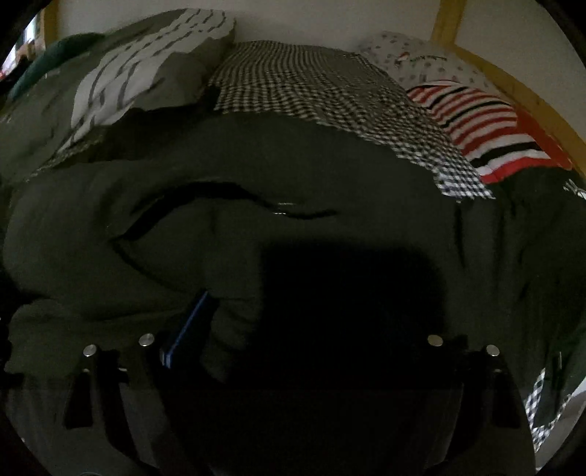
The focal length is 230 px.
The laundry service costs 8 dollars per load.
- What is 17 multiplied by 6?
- 102
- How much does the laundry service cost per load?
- It costs 8 dollars per load.
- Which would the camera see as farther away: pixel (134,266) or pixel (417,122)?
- pixel (417,122)
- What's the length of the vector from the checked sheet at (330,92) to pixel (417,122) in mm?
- 169mm
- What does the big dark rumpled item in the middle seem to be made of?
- Fabric
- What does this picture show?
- It shows a pile of rumpled fabrics, mostly dark, with some patterned pieces behind and dark gripper parts at the bottom.
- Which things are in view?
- Dark cloth, checked fabric, striped fabrics, gripper parts
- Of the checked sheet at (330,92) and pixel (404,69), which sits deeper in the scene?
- pixel (404,69)
